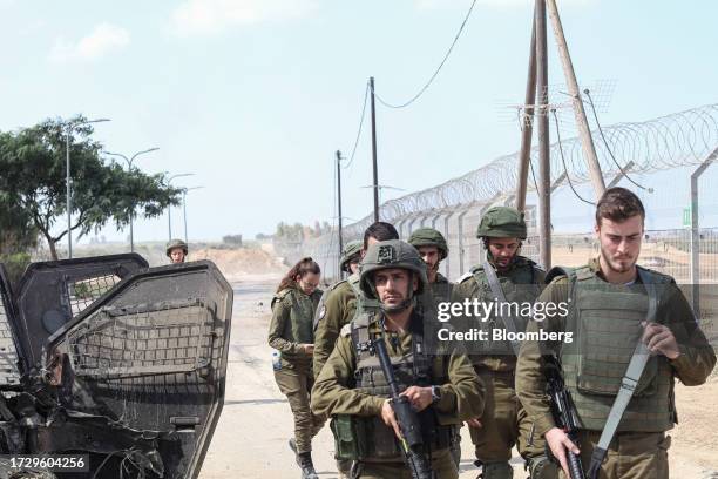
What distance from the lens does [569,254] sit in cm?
1612

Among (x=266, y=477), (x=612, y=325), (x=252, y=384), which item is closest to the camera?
(x=612, y=325)

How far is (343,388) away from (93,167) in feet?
106

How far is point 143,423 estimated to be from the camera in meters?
5.41

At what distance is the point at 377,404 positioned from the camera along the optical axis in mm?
3920

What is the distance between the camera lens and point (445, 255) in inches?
241

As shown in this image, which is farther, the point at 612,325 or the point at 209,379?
the point at 209,379

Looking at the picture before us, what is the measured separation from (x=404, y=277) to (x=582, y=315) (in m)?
0.66

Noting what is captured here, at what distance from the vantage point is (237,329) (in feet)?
77.3

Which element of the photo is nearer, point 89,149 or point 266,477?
point 266,477

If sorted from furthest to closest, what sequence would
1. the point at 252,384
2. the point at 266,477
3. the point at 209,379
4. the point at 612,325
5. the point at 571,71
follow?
the point at 252,384, the point at 571,71, the point at 266,477, the point at 209,379, the point at 612,325

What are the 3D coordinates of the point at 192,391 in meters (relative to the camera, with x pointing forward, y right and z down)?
(5.34, -0.81, 0.74)

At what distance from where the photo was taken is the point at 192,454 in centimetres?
531

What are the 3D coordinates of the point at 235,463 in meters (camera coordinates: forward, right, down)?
(8.49, -0.96, 1.73)

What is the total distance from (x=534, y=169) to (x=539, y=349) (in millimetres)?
8808

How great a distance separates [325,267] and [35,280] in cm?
2983

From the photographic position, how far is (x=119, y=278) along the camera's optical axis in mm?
6637

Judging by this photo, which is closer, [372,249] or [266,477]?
[372,249]

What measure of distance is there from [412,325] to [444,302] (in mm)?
278

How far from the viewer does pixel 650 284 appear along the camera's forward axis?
12.7 ft

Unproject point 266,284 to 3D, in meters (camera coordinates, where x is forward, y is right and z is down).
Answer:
(54.28, -4.56, 2.23)

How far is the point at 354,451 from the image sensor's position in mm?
4078

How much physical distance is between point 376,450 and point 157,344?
173 centimetres
